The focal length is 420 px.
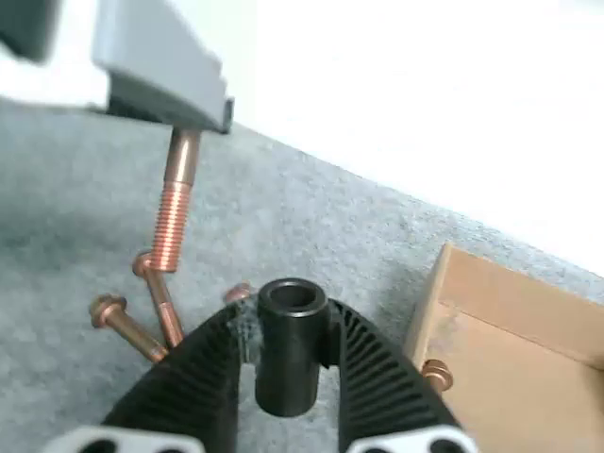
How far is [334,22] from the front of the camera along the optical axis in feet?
1.51

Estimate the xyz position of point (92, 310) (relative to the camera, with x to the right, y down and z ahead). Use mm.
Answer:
(-126, 47, 244)

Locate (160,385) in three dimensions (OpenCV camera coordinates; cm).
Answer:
(-3.1, 3.2, 8.6)

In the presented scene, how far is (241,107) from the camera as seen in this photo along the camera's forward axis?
1.814ft

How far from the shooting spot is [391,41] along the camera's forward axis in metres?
0.45

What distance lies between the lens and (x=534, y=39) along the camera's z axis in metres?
0.39

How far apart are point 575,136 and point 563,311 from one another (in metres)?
0.19

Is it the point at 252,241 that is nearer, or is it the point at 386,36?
the point at 252,241

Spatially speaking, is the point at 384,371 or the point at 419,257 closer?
the point at 384,371

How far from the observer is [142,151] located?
0.44 m

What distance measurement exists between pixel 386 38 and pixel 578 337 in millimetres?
330

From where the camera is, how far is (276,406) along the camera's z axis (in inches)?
4.71

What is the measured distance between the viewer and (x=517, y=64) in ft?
1.33

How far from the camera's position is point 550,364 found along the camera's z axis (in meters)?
0.31

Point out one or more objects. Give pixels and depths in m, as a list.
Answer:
- upright black sleeve (285, 350): 0.112 m
- held bolt (172, 212): 0.142 m

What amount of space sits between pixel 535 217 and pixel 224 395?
0.45m

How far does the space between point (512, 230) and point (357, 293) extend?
24.2 centimetres

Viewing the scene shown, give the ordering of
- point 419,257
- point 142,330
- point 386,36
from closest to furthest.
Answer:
1. point 142,330
2. point 419,257
3. point 386,36
